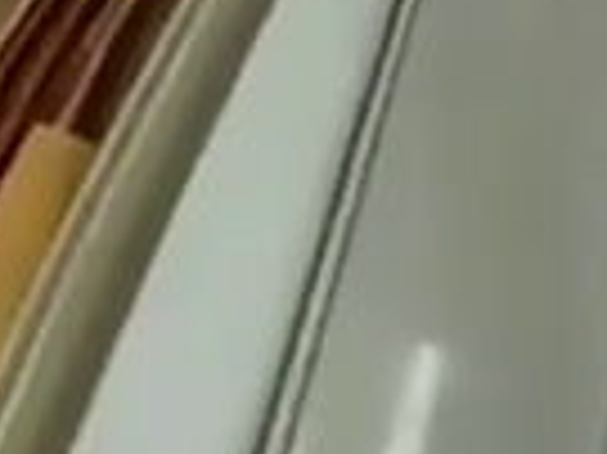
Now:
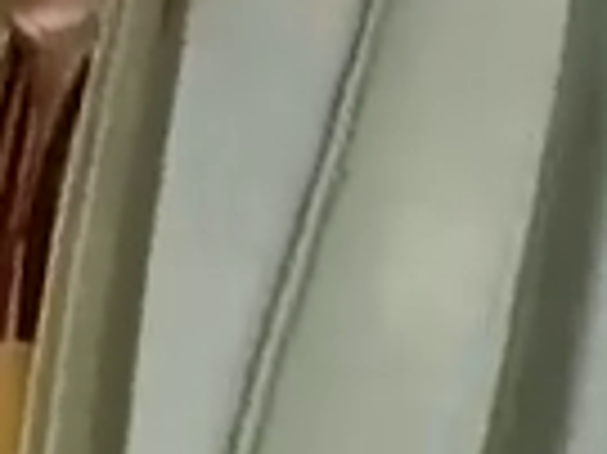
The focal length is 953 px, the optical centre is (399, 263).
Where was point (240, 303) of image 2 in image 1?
[311, 178]
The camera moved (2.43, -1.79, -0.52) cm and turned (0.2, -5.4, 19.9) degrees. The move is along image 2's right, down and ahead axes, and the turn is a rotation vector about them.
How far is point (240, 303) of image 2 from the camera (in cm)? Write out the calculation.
Match in image 1: (311, 178)
Lens distortion: small
With the camera's turn undone = (311, 178) rotated by (-0.2, 5.4, -19.9) degrees = (376, 201)
Parallax in x = 376 − 240 = 136 px
Pixels from centre = 376 − 399 = -23 px
Depth = (focal length × move right − pixels from centre × move ahead) ÷ parallax = (953 × 2.43 − (-23) × (-0.52)) ÷ 136 = (2315.79 − 11.96) ÷ 136 = 2303.83 ÷ 136 = 16.9 cm
